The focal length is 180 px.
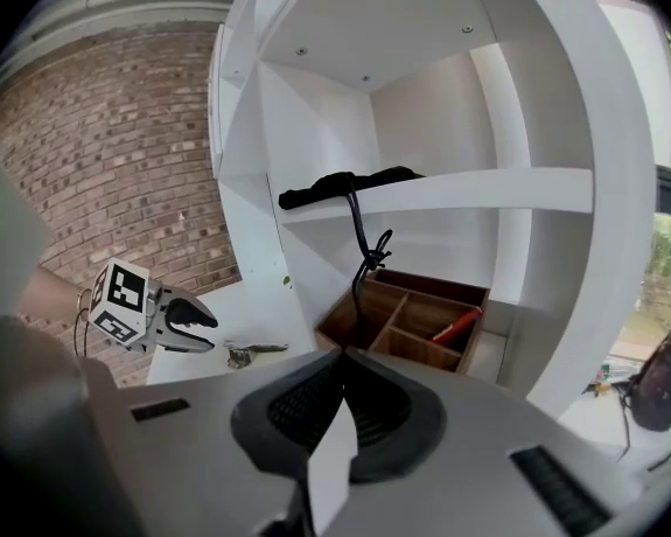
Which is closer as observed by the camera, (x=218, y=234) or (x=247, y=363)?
(x=247, y=363)

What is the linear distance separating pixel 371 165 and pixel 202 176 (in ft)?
2.90

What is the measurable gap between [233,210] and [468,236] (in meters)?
0.88

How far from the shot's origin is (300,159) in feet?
0.70

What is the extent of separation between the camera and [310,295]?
0.26 meters

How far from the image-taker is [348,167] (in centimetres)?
26.2

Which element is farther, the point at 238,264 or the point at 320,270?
the point at 238,264

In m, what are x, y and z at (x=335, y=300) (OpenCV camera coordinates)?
(0.000, 0.053, 0.290)

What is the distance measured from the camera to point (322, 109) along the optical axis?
0.699ft

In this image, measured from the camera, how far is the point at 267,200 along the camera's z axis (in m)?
0.82

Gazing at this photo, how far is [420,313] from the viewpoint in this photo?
0.21m

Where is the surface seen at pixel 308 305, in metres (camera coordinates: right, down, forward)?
(-0.040, 0.055, 0.261)

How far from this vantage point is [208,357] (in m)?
0.32

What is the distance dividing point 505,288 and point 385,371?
1.234 ft

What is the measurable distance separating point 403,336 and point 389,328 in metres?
0.02

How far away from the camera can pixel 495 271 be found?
280 millimetres

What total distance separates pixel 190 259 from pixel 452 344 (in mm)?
1043

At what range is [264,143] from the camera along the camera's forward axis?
18.9 cm

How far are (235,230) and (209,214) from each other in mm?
201

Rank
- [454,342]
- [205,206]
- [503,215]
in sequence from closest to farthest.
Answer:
1. [454,342]
2. [503,215]
3. [205,206]

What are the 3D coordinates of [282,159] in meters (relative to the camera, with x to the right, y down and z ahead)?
(-0.069, -0.139, 0.200)

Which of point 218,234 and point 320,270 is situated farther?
point 218,234

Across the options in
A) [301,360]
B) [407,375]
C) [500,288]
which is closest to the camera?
[407,375]
